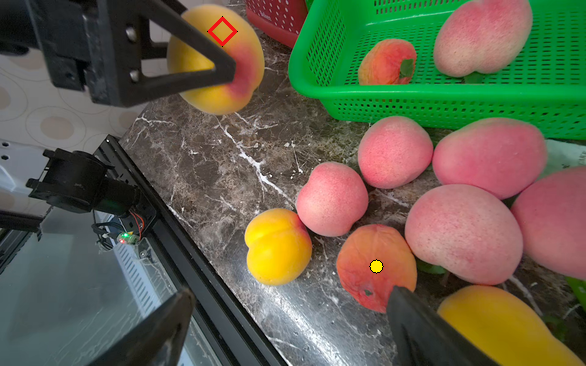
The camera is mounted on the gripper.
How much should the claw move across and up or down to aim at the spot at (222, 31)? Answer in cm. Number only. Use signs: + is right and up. -5.4, +11.3
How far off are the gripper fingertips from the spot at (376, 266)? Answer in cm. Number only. 11.1
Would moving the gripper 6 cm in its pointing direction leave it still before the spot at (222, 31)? Yes
